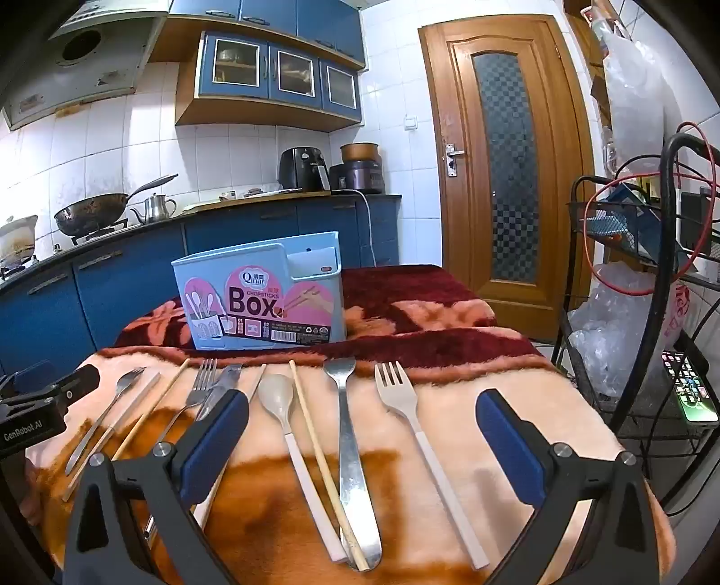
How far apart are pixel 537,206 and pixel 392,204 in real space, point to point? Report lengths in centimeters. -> Just about 82.9 cm.
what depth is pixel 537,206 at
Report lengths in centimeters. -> Pixel 537,206 sits about 108.5 cm away.
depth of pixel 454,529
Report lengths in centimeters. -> Pixel 454,529 sits about 9.2 cm away.
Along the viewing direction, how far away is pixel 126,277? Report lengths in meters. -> Approximately 0.564 m.
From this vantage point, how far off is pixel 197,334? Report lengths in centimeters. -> It's about 28.2 cm away.
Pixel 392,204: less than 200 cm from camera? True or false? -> true
